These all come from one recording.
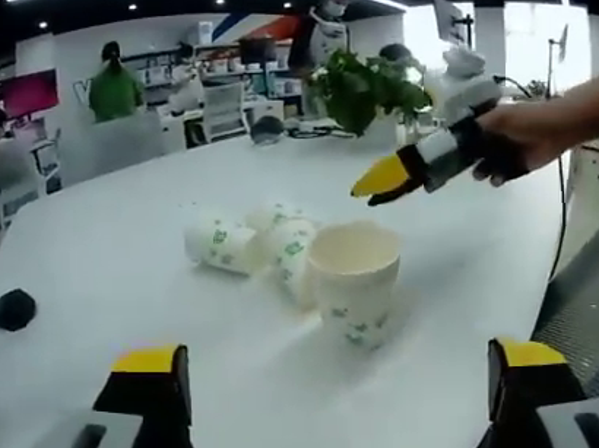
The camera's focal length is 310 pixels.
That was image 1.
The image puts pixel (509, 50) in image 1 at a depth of 382.2 centimeters.
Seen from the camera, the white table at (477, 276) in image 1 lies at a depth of 32.2 centimeters.
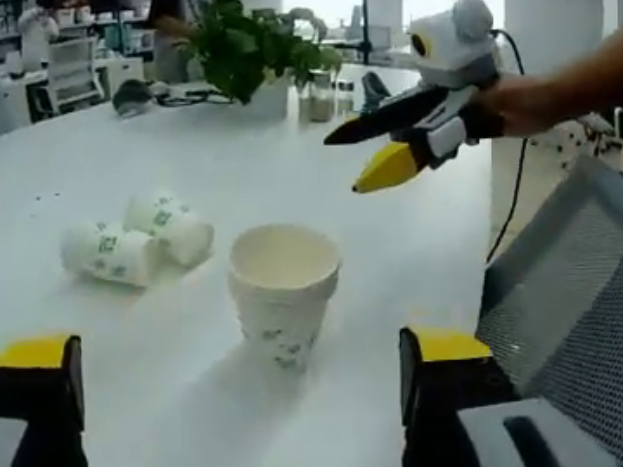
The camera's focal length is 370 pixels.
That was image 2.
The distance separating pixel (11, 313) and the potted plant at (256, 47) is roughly 71.0 centimeters.
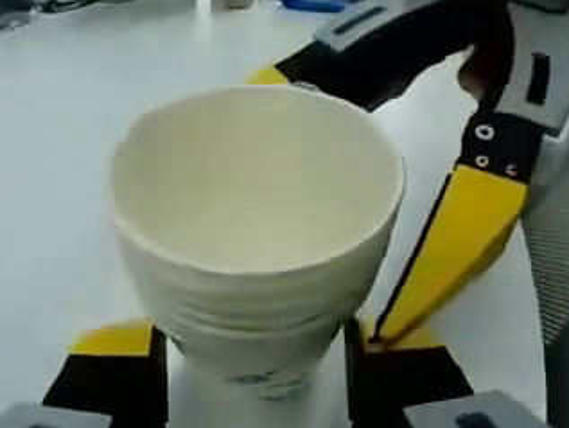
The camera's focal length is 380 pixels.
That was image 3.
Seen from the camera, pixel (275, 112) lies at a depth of 9.8 centimeters.
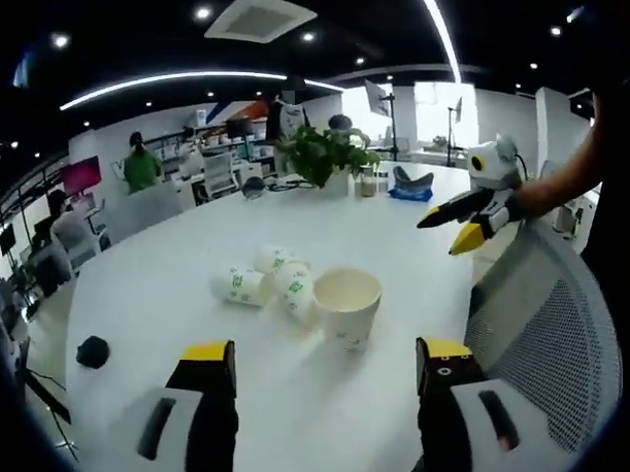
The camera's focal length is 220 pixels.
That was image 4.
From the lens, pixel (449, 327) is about 25.4 centimeters away.
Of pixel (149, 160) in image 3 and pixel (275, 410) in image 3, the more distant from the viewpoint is pixel (275, 410) in image 3.
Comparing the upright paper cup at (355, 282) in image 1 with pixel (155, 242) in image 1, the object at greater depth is pixel (155, 242) in image 1.
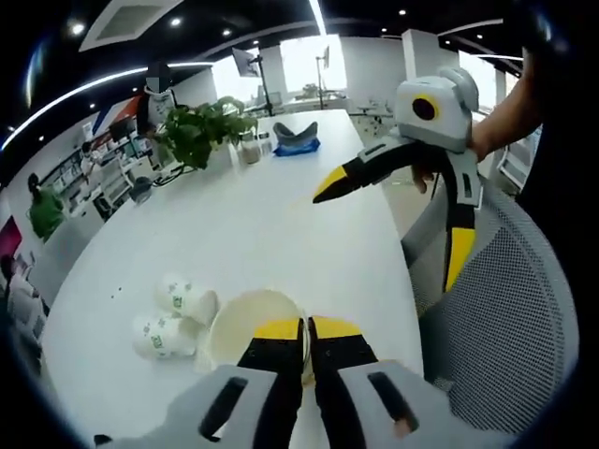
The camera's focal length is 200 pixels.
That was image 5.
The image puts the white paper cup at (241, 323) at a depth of 11.8 centimeters.
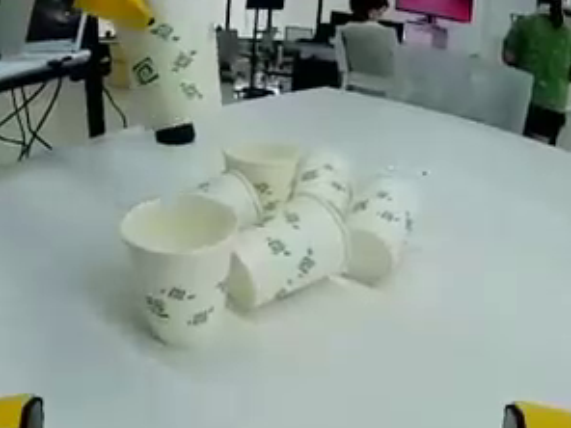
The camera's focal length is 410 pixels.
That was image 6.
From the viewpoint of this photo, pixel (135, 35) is 21.5 centimeters away.
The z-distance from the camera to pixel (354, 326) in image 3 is 10.3 centimeters.
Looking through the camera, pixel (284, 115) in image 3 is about 9.8 centimeters away.
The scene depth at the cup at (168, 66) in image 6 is 22.4 centimeters.
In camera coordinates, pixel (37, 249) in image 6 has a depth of 34.1 centimeters.
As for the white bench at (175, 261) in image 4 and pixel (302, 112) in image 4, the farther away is pixel (302, 112) in image 4.
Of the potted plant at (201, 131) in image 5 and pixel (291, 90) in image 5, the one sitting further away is pixel (291, 90) in image 5.
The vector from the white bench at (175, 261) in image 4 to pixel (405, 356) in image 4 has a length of 59.4 centimeters.
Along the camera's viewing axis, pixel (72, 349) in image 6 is 24.0 centimeters out.
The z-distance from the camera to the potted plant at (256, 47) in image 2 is 73.3 centimeters.
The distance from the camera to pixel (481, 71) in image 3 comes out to 16.4 centimeters.
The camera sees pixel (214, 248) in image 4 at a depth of 57.1 centimeters.
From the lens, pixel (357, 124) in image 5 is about 402.8 centimeters away.
